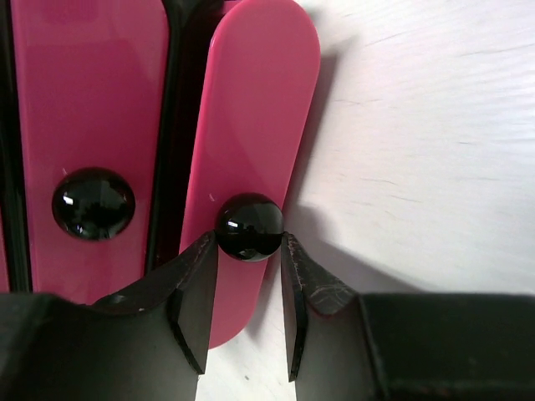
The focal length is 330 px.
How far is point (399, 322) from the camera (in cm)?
3.2
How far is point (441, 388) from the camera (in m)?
0.028
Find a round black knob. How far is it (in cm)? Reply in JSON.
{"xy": [94, 202], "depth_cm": 12.3}
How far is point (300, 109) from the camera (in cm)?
14.2
